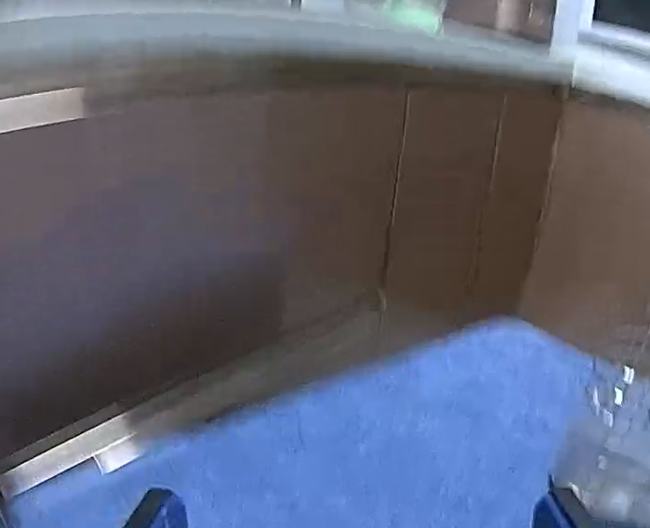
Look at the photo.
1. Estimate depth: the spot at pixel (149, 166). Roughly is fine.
47 centimeters
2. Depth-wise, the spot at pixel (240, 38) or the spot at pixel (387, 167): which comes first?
The spot at pixel (240, 38)
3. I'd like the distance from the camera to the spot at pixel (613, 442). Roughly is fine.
37 centimeters
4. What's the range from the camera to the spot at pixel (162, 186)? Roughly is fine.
49 centimeters
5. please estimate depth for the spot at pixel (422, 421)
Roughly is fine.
49 centimeters
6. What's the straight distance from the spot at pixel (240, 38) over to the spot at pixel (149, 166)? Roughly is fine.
14 centimeters
